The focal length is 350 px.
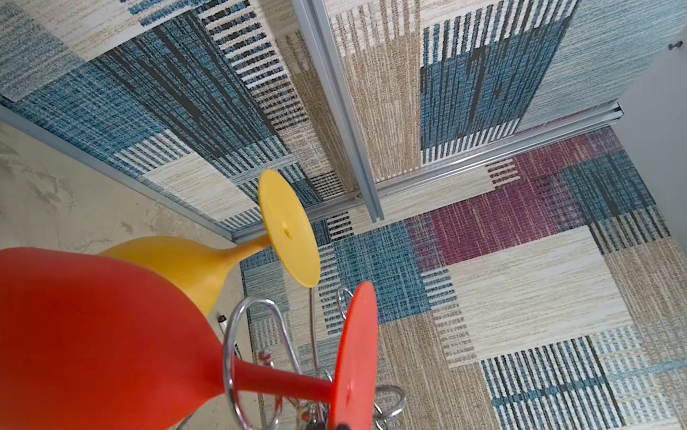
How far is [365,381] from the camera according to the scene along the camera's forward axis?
0.115 meters

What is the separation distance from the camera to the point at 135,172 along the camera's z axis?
603mm

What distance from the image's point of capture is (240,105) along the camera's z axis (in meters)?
0.544

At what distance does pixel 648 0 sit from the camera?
1.782 feet

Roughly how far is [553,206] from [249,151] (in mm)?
665

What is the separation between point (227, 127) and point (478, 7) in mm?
395

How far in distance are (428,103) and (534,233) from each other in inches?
15.04

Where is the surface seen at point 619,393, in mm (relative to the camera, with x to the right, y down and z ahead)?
(525, 321, 665)

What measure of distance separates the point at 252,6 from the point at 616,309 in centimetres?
81.7

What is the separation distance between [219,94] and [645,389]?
2.936ft

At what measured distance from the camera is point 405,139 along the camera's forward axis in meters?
0.742

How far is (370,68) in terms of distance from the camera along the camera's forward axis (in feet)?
1.773

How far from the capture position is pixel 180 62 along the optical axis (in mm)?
449

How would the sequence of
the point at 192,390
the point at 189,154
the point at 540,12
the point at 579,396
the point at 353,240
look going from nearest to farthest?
the point at 192,390
the point at 540,12
the point at 189,154
the point at 579,396
the point at 353,240

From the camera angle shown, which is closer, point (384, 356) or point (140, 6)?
point (140, 6)

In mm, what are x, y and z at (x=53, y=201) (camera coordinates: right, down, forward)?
(-361, -14, 423)

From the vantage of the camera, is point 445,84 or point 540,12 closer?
point 540,12

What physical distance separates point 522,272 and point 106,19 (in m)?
0.815

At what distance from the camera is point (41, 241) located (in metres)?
0.391

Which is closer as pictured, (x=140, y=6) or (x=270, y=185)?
(x=270, y=185)

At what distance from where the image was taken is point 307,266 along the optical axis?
0.742 ft

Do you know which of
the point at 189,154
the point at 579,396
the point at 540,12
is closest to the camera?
the point at 540,12

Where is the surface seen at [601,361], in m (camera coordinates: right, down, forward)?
(0.506, 0.271, 0.687)
